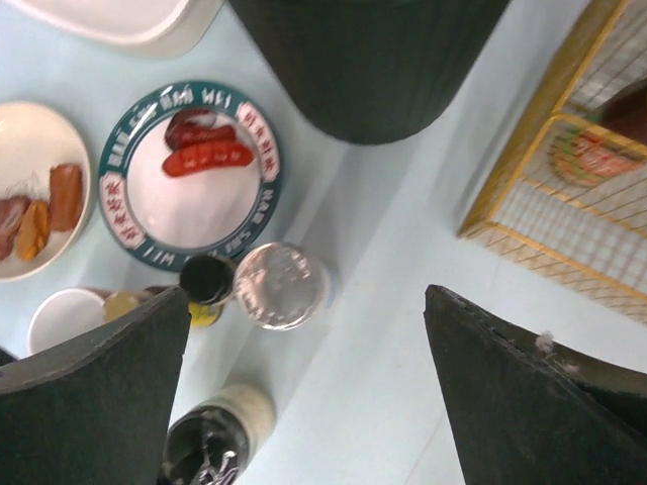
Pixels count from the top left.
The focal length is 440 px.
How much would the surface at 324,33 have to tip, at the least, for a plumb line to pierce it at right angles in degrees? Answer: 83°
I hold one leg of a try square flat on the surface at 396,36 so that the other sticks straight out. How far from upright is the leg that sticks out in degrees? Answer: 83°
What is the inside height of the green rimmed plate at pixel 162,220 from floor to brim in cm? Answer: 1.6 cm
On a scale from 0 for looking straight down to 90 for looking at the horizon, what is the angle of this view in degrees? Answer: 10°
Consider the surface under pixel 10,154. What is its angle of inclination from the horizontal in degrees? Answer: 4°
